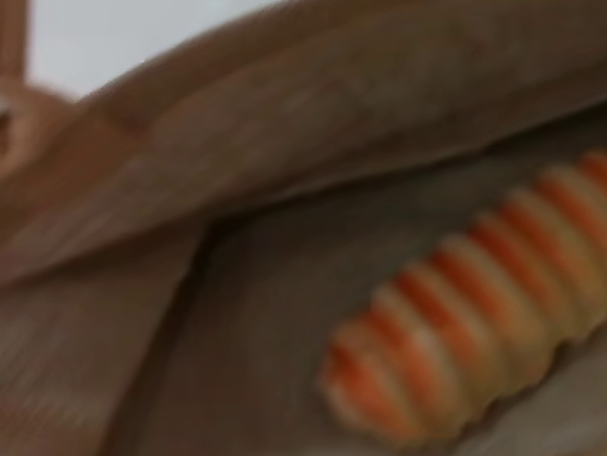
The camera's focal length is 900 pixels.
estimated depth of the point at <287, 386> ... 360 mm.
estimated depth of the bread at <497, 296> ... 311 mm.
estimated depth of the point at <493, 176> ... 386 mm.
estimated depth of the point at <356, 198> ... 410 mm.
